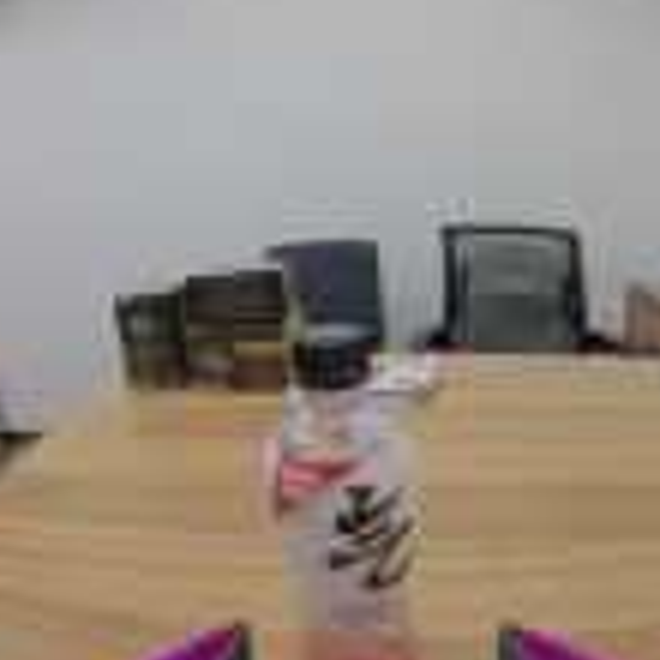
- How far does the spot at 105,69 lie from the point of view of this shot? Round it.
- It's roughly 70 inches from the lens.
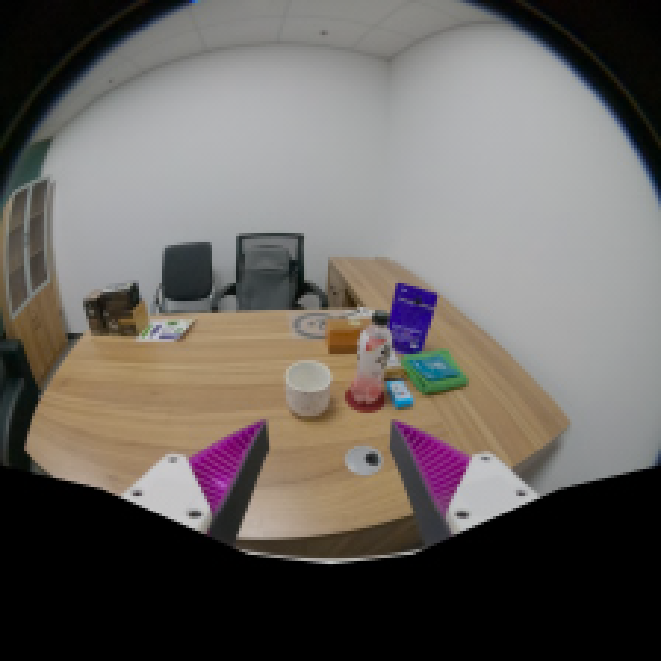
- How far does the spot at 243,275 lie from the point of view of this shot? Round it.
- It's roughly 55 inches from the lens.
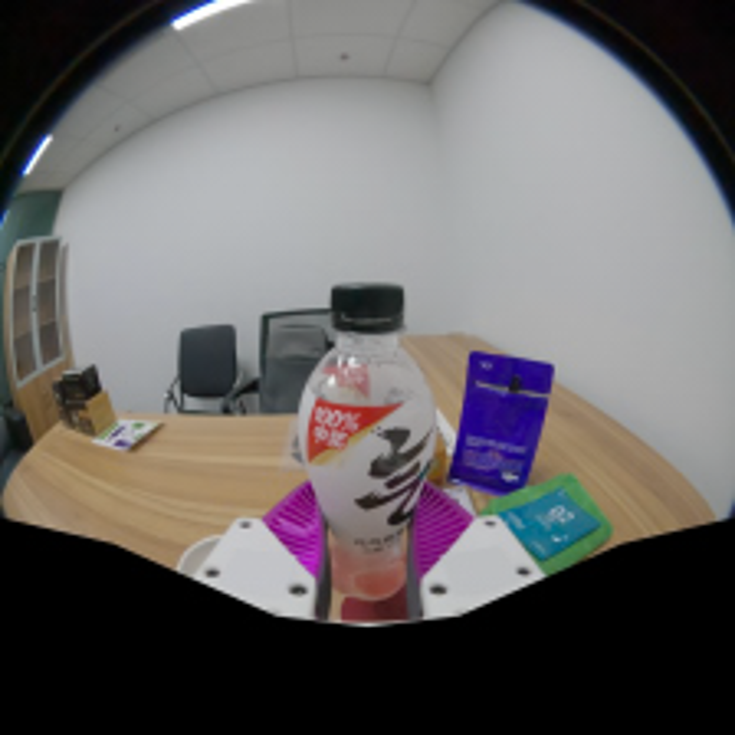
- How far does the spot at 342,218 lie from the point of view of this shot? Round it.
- It's roughly 58 inches from the lens.
